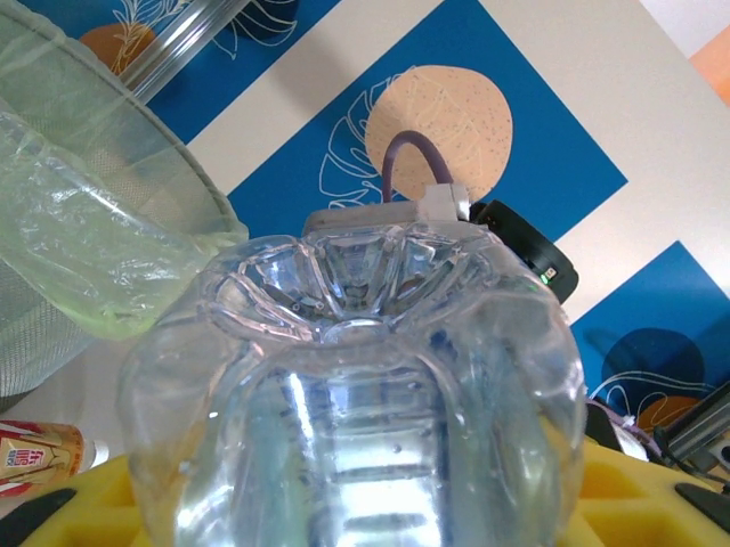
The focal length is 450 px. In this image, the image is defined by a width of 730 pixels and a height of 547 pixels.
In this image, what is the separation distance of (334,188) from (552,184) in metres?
0.349

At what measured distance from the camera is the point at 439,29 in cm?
70.1

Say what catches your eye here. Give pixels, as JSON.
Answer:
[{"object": "clear ribbed plastic bottle", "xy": [354, 388]}]

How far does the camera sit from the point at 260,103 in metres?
0.741

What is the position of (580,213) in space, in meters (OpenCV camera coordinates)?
(0.340, -0.094, 0.707)

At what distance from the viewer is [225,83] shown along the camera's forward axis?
742 millimetres

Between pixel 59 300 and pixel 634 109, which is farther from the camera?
pixel 634 109

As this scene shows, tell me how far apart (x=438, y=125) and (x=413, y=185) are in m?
0.106

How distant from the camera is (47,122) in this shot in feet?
1.456

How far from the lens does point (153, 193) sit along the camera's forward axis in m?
0.493

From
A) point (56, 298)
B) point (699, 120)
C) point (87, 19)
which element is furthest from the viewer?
point (699, 120)

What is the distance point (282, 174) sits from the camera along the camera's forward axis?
74.9 centimetres

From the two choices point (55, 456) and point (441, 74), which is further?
point (441, 74)

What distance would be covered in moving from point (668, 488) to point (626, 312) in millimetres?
755

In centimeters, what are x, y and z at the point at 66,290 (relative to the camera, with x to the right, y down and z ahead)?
(-20.5, 1.2, 30.5)

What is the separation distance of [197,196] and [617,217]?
0.618 m

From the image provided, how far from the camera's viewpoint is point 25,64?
401mm

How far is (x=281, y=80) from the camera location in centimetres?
73.5
